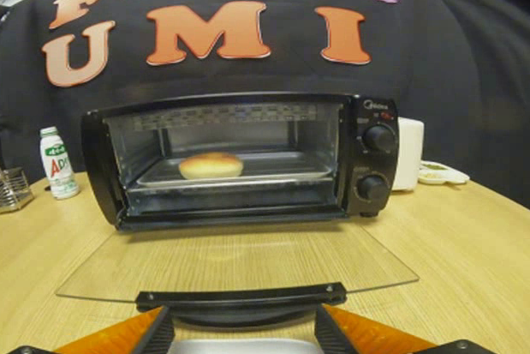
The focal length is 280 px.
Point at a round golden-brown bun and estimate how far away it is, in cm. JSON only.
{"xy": [211, 165], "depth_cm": 33.4}
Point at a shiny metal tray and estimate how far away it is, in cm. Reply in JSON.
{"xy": [271, 165], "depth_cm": 39.5}
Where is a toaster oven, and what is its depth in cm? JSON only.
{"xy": [309, 143], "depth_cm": 40.7}
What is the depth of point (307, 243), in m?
0.319
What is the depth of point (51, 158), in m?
0.484
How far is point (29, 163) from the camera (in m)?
0.870
